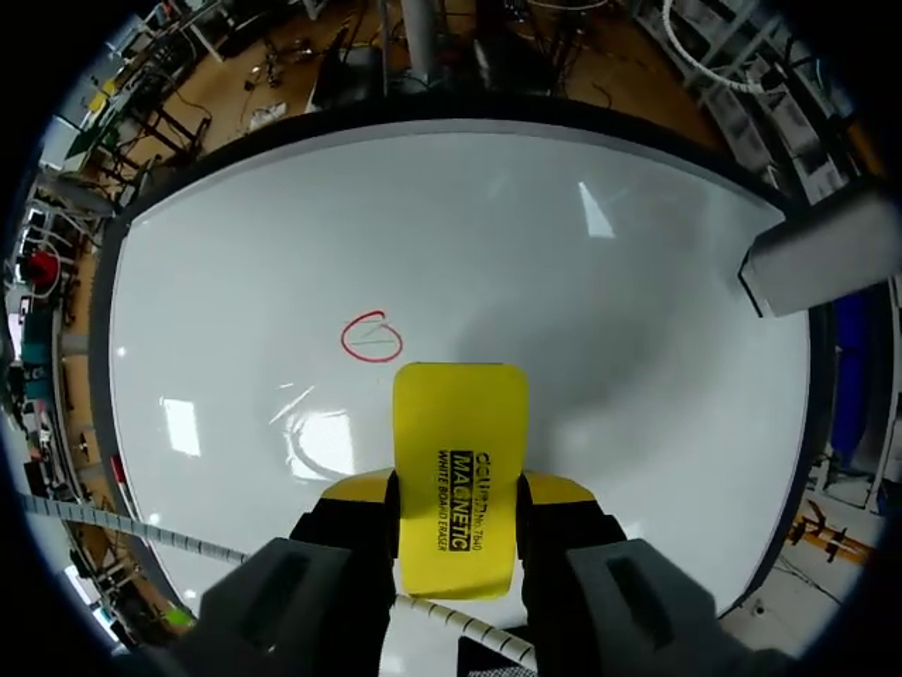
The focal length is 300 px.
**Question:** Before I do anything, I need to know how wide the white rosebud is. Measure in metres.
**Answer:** This image doesn't seem to have a white rosebud in it.

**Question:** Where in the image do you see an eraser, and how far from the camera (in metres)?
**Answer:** (460,471), 0.092 m

